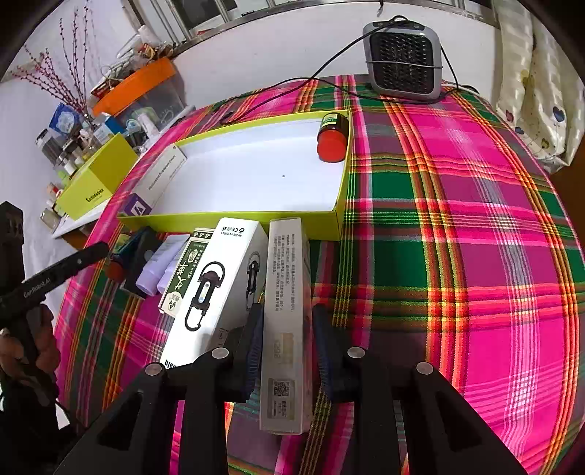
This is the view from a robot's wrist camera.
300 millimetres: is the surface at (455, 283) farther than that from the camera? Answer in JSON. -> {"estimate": false}
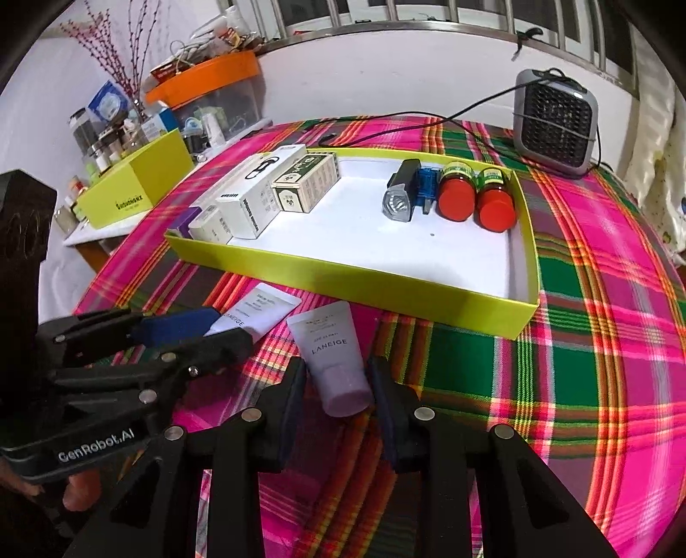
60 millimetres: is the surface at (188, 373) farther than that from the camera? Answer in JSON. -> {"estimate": true}
